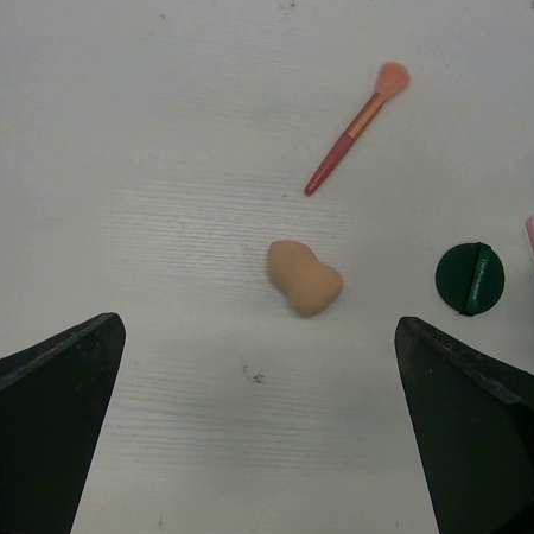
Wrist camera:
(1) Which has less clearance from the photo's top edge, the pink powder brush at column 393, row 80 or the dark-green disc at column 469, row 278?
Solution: The pink powder brush.
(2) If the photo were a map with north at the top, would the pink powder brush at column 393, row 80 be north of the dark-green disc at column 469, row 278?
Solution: Yes.
